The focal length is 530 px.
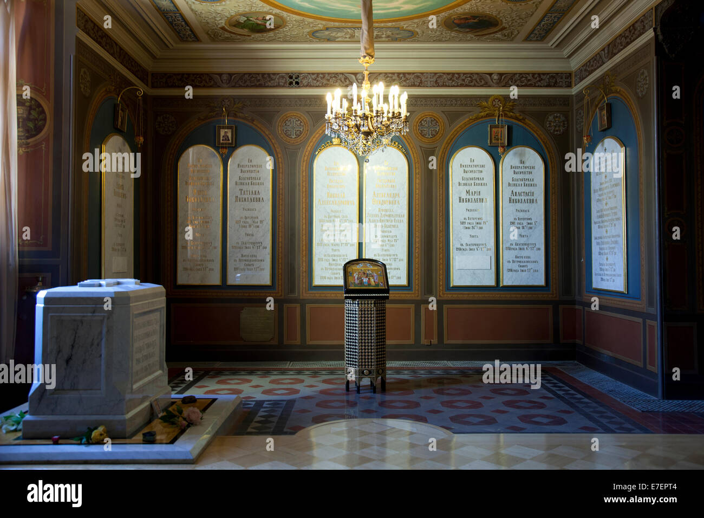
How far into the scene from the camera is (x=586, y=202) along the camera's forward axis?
696 cm

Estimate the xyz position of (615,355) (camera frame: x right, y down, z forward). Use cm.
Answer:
(304, 111, 614)

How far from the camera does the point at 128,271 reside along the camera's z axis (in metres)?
6.59

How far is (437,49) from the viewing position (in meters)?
7.20

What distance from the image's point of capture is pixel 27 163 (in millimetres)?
4906

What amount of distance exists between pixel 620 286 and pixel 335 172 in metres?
3.83

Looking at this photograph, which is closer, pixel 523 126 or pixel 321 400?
pixel 321 400

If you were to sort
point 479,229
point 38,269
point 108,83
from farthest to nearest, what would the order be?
point 479,229
point 108,83
point 38,269

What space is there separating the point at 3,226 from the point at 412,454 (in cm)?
382

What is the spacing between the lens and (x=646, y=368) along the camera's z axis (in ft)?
18.1

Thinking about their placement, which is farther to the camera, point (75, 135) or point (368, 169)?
point (368, 169)

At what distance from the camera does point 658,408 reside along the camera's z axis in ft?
16.0

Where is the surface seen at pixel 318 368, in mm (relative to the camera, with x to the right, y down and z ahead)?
(-433, 1397, 6828)

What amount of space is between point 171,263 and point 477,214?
424 centimetres

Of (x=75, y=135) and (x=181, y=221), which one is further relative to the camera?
(x=181, y=221)

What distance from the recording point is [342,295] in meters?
7.33

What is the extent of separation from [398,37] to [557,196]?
303 cm

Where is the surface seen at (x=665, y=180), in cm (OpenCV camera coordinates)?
(312, -78, 531)

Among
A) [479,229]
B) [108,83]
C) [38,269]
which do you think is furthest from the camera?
[479,229]

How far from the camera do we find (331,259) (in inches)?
288

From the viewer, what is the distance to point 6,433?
3.68 metres

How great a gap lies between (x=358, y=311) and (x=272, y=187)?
276 centimetres

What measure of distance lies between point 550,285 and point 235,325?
434 centimetres
